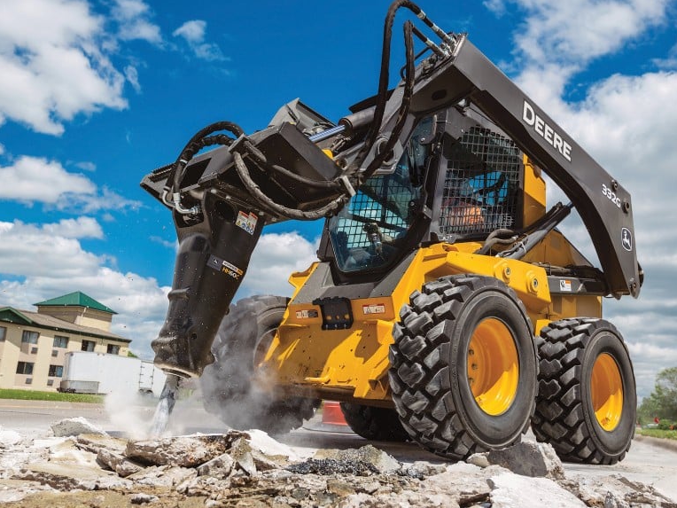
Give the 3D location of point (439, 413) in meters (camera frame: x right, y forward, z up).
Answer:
(0.67, 4.20, -1.05)

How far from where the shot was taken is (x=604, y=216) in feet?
22.2

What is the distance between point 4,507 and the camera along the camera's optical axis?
95.7 inches

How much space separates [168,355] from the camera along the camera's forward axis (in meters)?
3.96

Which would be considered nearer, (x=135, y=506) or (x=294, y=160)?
(x=135, y=506)

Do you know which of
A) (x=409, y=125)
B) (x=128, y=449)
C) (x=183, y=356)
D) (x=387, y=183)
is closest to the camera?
(x=128, y=449)

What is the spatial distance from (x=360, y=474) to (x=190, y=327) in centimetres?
149

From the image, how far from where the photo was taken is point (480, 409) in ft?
14.8

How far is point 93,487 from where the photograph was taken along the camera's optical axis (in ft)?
9.42

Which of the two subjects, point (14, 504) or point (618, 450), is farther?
point (618, 450)

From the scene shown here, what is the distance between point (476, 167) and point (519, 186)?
66 centimetres

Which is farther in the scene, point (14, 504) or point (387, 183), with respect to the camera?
point (387, 183)

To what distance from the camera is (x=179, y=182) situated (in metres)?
4.38

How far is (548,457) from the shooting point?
363 centimetres

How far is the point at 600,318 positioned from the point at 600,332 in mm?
813

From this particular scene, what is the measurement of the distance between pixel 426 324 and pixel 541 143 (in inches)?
105

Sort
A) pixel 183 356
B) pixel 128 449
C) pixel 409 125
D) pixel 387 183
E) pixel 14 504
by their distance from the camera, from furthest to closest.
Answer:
pixel 387 183 > pixel 409 125 > pixel 183 356 > pixel 128 449 > pixel 14 504

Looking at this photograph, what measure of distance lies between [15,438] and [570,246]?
5.89m

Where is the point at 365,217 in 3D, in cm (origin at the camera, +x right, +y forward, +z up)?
(26, 614, 35)

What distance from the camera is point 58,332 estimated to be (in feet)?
141

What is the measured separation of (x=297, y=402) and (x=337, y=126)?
9.12ft

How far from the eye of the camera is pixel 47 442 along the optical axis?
12.8 ft

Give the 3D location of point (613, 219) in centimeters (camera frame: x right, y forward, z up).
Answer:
(301, 694, 38)
